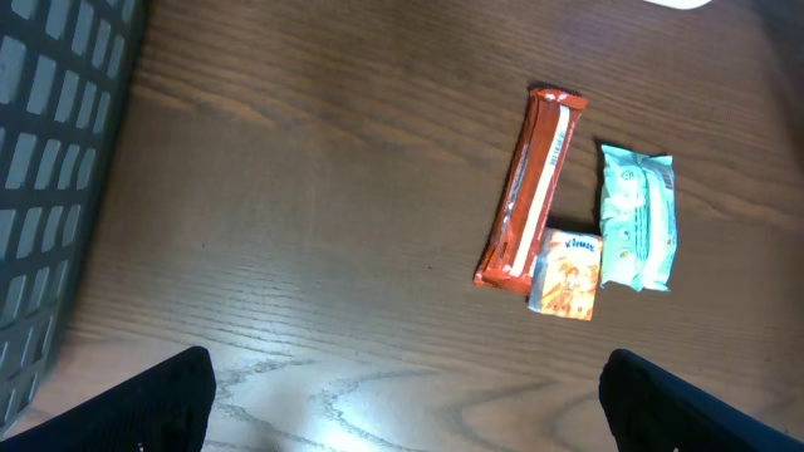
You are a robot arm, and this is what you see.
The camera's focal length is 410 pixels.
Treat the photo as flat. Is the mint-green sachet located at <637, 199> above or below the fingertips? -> Above.
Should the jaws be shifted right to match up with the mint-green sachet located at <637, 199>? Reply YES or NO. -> YES
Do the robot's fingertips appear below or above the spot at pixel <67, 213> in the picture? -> Below.
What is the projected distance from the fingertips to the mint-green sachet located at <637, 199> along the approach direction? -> 247 mm.
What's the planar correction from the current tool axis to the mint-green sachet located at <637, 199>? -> Right by 196 mm, then down by 57 mm.
